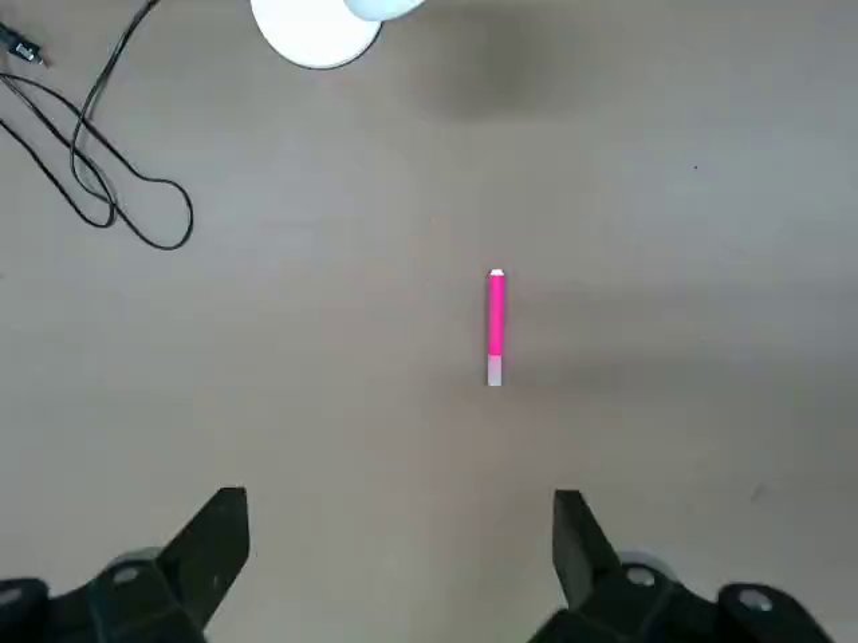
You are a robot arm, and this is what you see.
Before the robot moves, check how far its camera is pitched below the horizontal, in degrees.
82 degrees

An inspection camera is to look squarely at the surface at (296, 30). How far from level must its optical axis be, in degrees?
85 degrees

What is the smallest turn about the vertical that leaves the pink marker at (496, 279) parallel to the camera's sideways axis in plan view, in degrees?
89 degrees

